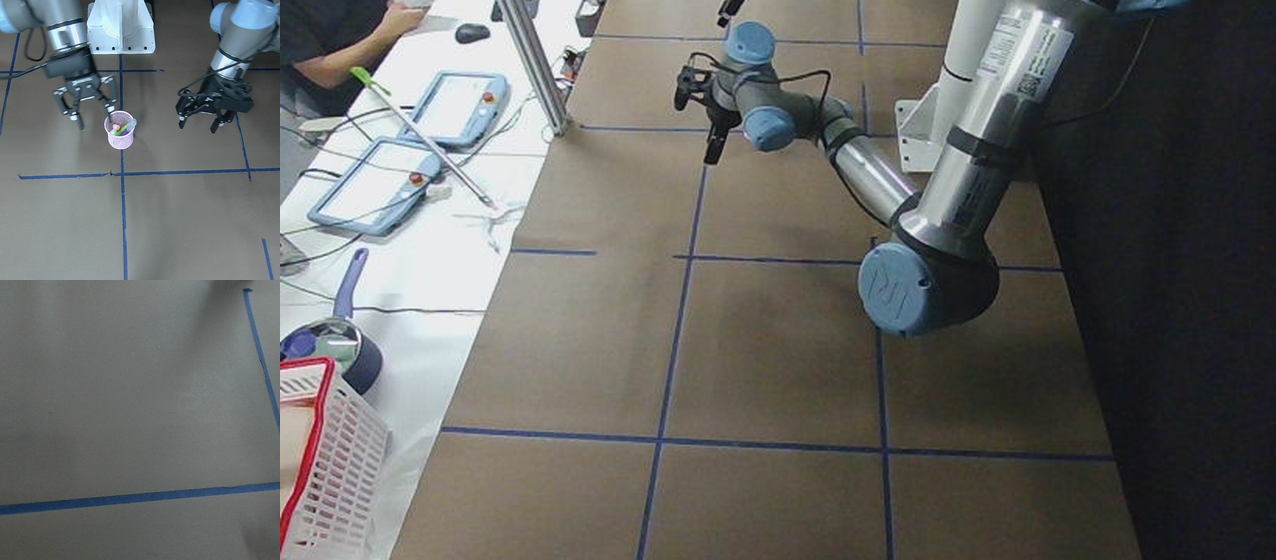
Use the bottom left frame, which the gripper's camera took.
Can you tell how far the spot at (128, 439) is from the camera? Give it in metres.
0.348 metres.
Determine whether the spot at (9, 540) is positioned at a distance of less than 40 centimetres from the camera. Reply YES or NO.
YES.
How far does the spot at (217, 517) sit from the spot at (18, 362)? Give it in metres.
0.320 metres.
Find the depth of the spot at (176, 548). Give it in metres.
0.313 metres.
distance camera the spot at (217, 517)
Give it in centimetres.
33.3 centimetres.
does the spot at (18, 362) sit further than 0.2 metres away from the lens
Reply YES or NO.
YES.
